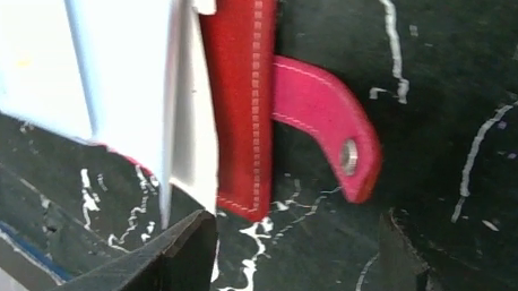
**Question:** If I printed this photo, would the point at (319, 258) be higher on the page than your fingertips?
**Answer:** No.

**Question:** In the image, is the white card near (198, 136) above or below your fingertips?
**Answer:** Above.

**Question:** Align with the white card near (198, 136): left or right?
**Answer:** Left.

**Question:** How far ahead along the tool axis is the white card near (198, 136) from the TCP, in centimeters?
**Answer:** 3.0 cm.

